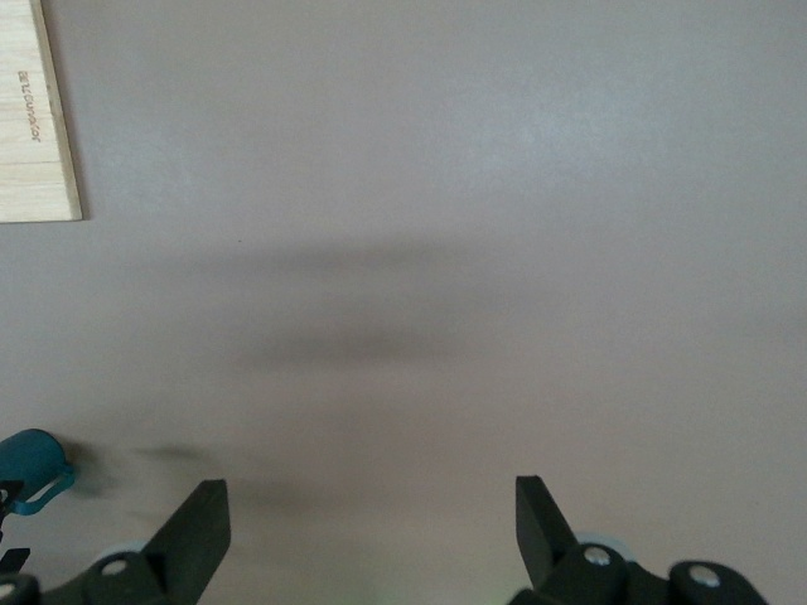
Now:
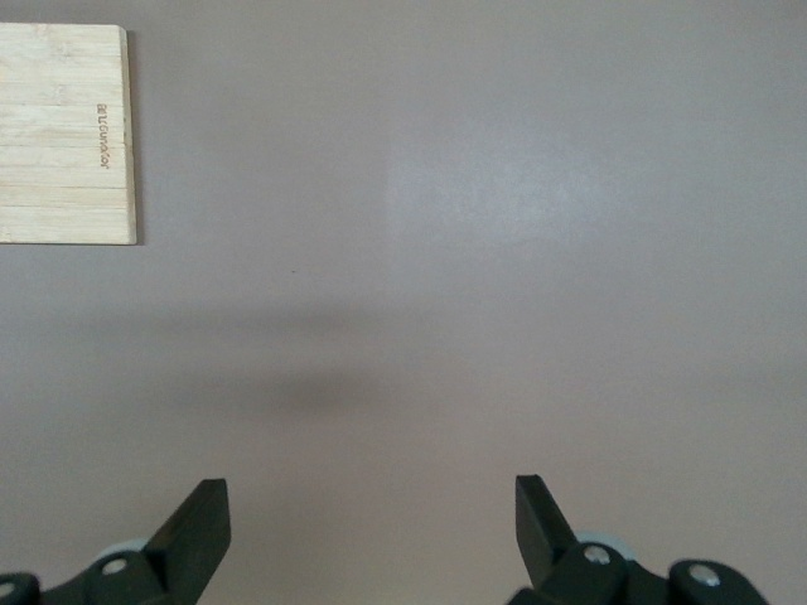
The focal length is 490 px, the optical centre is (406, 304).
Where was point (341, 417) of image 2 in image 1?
[302, 389]
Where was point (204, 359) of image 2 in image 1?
[163, 334]
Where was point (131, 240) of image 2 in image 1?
[75, 215]
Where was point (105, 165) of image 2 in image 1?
[36, 138]
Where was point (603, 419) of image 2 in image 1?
[581, 388]
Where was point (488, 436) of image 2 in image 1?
[455, 408]
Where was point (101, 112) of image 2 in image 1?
[23, 81]
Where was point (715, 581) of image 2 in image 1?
on the gripper
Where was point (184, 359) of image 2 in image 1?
[144, 334]
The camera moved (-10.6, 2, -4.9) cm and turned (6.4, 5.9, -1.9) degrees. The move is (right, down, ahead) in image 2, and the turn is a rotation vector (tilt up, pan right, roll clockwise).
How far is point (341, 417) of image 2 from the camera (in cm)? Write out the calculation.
In image 1: (302, 389)
Lens distortion: small
Corrected for the turn = (302, 389) rotated by (-6.4, -5.9, 1.9) degrees = (240, 445)
Shift in x = 240 - 341 = -101 px
Pixels from centre = 240 - 406 = -166 px
Depth = (focal length × move right - pixels from centre × move ahead) / shift = (490 × (-10.6) - (-166) × (-4.9)) / (-101) = (-5194 - 813.4) / (-101) = -6007.4 / (-101) = 59.5 cm
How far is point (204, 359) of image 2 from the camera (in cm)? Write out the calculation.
In image 1: (163, 334)
Lens distortion: small
Corrected for the turn = (163, 334) rotated by (-6.4, -5.9, 1.9) degrees = (91, 383)
Shift in x = 91 - 204 = -113 px
Pixels from centre = 91 - 406 = -315 px
Depth = (focal length × move right - pixels from centre × move ahead) / shift = (490 × (-10.6) - (-315) × (-4.9)) / (-113) = (-5194 - 1543.5) / (-113) = -6737.5 / (-113) = 59.6 cm
